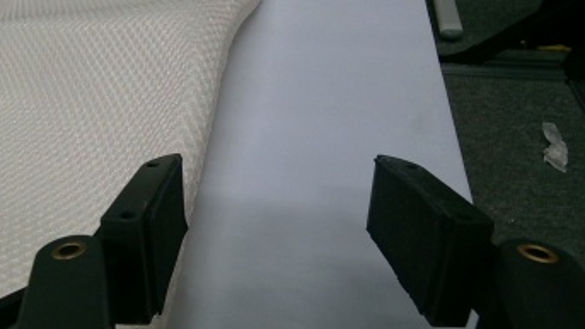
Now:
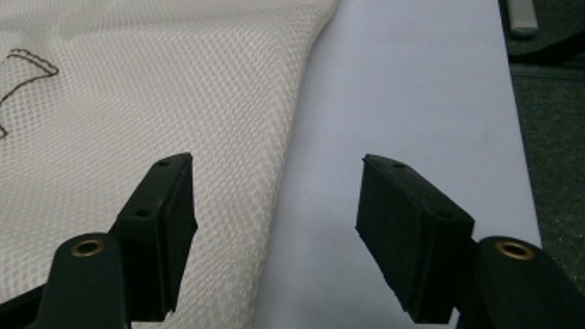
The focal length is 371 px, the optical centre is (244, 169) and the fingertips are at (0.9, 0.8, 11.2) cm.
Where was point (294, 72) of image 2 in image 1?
[211, 61]
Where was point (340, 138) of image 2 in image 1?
[267, 133]
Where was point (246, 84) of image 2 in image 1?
[159, 77]
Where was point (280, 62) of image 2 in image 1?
[195, 50]
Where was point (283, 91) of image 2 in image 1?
[198, 82]
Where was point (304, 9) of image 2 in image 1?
out of view
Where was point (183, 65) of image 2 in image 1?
[89, 59]
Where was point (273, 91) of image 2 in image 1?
[187, 82]
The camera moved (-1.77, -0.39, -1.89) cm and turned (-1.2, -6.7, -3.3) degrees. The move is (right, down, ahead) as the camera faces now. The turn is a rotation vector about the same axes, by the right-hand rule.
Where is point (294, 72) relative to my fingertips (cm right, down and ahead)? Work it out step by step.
Same point in image 1: (211, 61)
Lens distortion: small
Corrected for the turn = (211, 61) rotated by (1.2, 6.7, 3.3) degrees = (261, 52)
Parallax in x = 261 - 294 = -33 px
Pixels from centre = 261 - 244 = 17 px
Depth = (focal length · move right - pixels from centre · move ahead) / parallax = (371 · (-1.77) - 17 · (-1.89)) / (-33) = (-656.67 - (-32.13)) / (-33) = -624.54 / (-33) = 18.9 cm
Right of the camera = (x - centre x) · depth / focal length = (294 - 244) · 18.9 / 371 = 2.5 cm
Down from the camera = (y - centre y) · depth / focal length = (72 - 169) · 18.9 / 371 = -4.9 cm
From the fingertips = (right, down, depth) - fingertips = (2.5, -4.9, 18.9) - (0.9, 0.8, 11.2) = (1.6, -5.7, 7.7) cm
If I closed now, would that point be between the fingertips? no
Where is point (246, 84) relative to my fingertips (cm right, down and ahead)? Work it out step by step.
Same point in image 1: (159, 77)
Lens distortion: small
Corrected for the turn = (159, 77) rotated by (1.2, 6.7, 3.3) degrees = (209, 67)
Parallax in x = 209 - 246 = -37 px
Pixels from centre = 209 - 244 = -35 px
Depth = (focal length · move right - pixels from centre · move ahead) / parallax = (371 · (-1.77) - (-35) · (-1.89)) / (-37) = (-656.67 - 66.15) / (-37) = -722.82 / (-37) = 19.5 cm
Right of the camera = (x - centre x) · depth / focal length = (246 - 244) · 19.5 / 371 = 0.1 cm
Down from the camera = (y - centre y) · depth / focal length = (84 - 169) · 19.5 / 371 = -4.5 cm
From the fingertips = (right, down, depth) - fingertips = (0.1, -4.5, 19.5) - (0.9, 0.8, 11.2) = (-0.8, -5.3, 8.3) cm
If I closed now, would that point be between the fingertips? no
